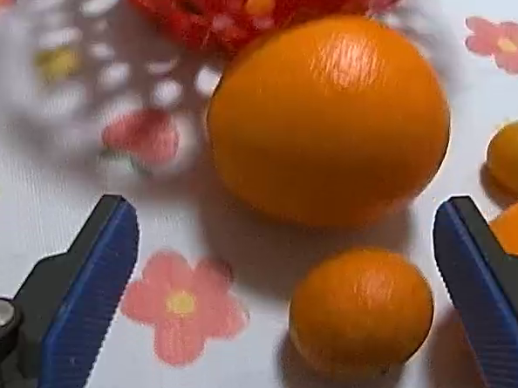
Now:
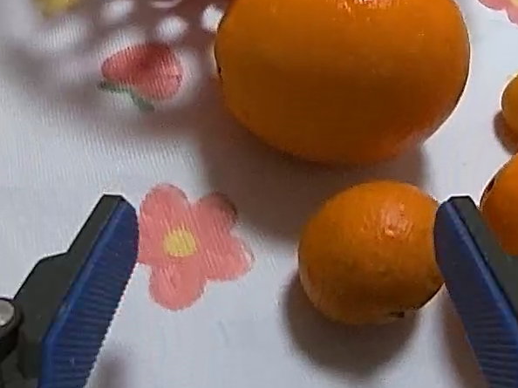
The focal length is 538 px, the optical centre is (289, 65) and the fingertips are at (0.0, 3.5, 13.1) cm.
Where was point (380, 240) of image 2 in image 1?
[362, 308]
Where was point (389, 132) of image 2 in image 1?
[374, 199]
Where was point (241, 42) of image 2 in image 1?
[229, 123]
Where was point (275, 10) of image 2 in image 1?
[260, 92]
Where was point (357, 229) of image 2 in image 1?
[340, 297]
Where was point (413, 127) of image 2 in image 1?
[396, 194]
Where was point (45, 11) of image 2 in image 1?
[45, 77]
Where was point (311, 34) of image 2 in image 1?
[294, 116]
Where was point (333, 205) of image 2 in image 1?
[319, 273]
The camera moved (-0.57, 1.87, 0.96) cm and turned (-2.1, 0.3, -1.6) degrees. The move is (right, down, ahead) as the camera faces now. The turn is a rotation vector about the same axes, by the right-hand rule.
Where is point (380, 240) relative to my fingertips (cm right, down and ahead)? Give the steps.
Match in image 1: (362, 308)
Lens distortion: too large to triangulate
Depth by eye ≈ 13.4 cm
Right of the camera ≈ 2.4 cm
Down from the camera ≈ 4.6 cm
From the fingertips = (right, down, depth) - fingertips = (2.4, 4.6, 13.4) - (0.0, 3.5, 13.1) = (2.4, 1.1, 0.3) cm
Between the fingers? maybe
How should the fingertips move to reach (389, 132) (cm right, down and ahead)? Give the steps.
Match in image 1: (374, 199)
Lens distortion: too large to triangulate
Depth by eye ≈ 16.2 cm
Right of the camera = (x - centre x) · depth / focal length = (389 - 289) · 16.2 / 538 = 3.0 cm
Down from the camera = (y - centre y) · depth / focal length = (132 - 65) · 16.2 / 538 = 2.0 cm
From the fingertips = (right, down, depth) - fingertips = (3.0, 2.0, 16.2) - (0.0, 3.5, 13.1) = (3.0, -1.5, 3.1) cm
Between the fingers? no
